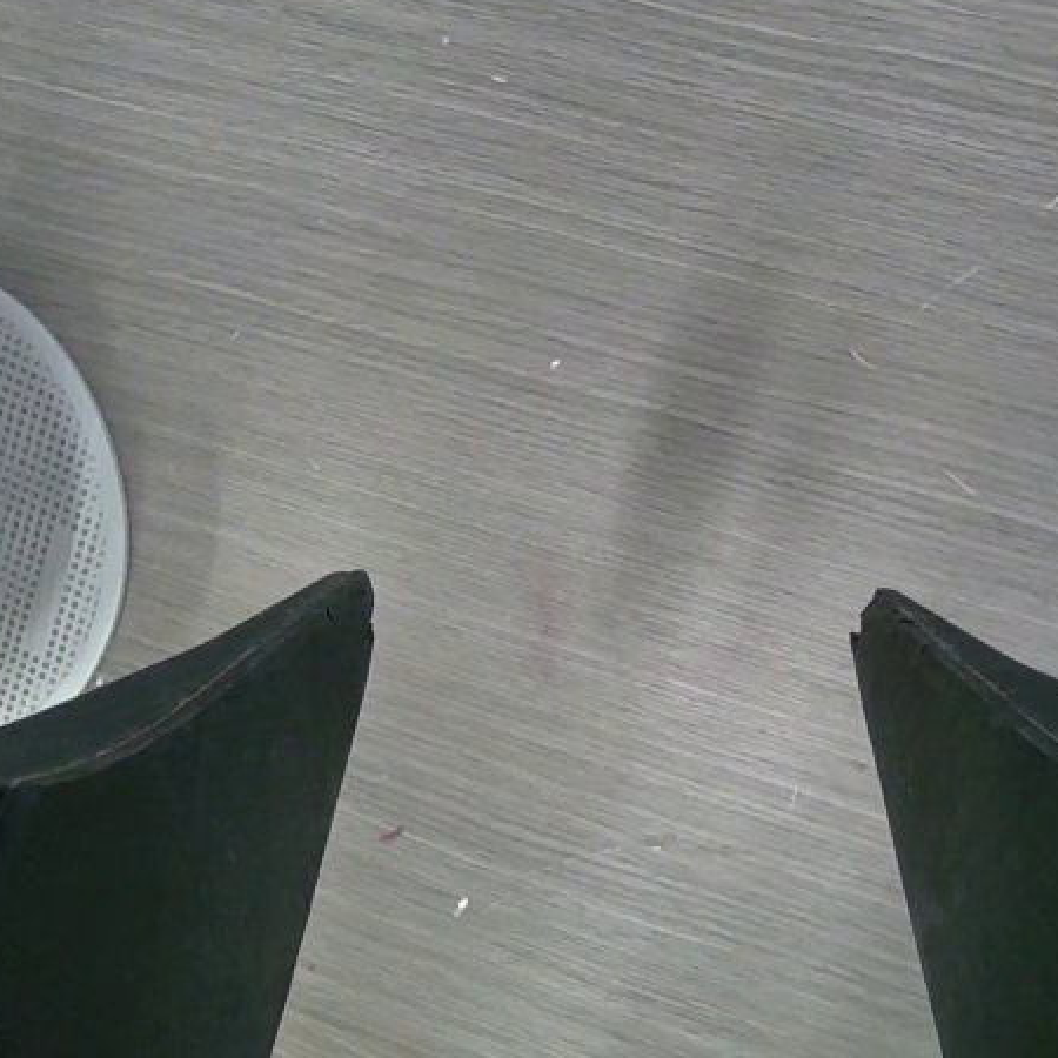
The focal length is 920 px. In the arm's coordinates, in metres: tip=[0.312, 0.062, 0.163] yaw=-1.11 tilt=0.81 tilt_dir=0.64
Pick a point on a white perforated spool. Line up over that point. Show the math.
White perforated spool: at (41, 471)
Going straight down, the gripper lands at: (702, 514)
Gap right in the image: about -0.228 m
Gap up in the image: about 0.011 m
Image right, in the arm's axes = (cos(yaw), sin(yaw)) = (cos(-1.11), sin(-1.11)) = (0.445, -0.896)
Image up, in the arm's axes = (-sin(yaw), cos(yaw)) = (0.896, 0.445)
Move = gap right * image right + gap up * image up = -0.228 * (0.445, -0.896) + 0.011 * (0.896, 0.445) = (-0.092, 0.209) m
New position = tip + move = (0.312, 0.062) + (-0.092, 0.209) = (0.220, 0.271) m
Distance to move = sqrt((-0.092)^2 + 0.209^2) = 0.228 m
Lined up to begin with (within 0.02 m)? 0.228 >= 0.02, so no
